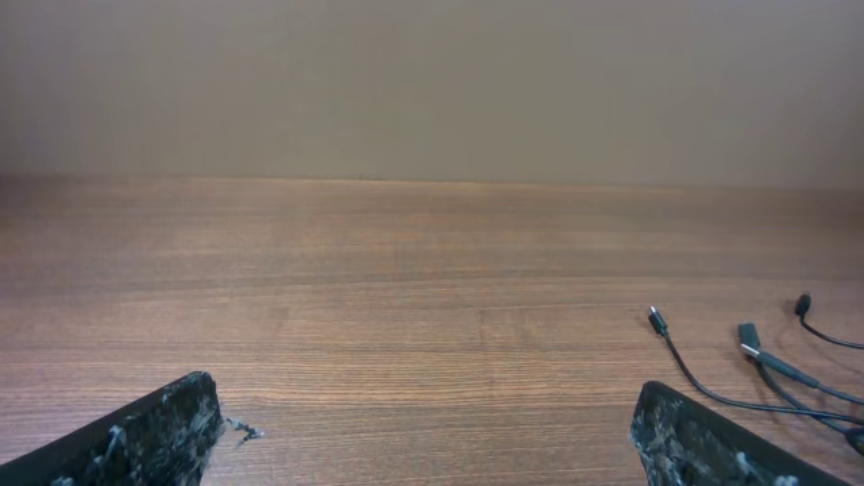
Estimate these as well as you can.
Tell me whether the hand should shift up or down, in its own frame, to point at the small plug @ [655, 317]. It's down.
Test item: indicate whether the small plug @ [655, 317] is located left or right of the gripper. The answer is right.
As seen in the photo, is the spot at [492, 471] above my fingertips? No.
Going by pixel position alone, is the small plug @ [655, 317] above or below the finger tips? In the image, the small plug @ [655, 317] is above the finger tips.
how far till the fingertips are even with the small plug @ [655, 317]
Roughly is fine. 24 centimeters or so.
